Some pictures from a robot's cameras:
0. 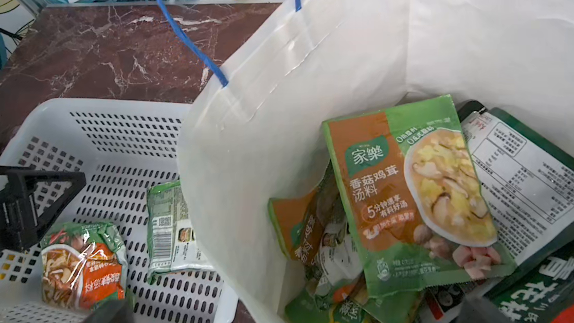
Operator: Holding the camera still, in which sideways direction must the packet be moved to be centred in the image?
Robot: left
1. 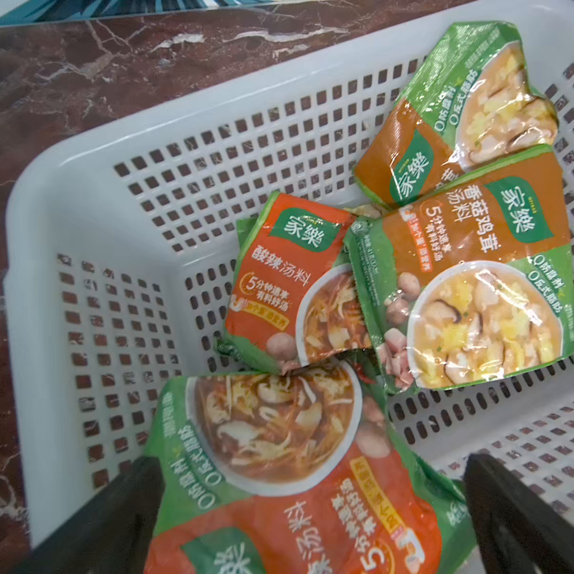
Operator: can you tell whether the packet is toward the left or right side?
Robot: right
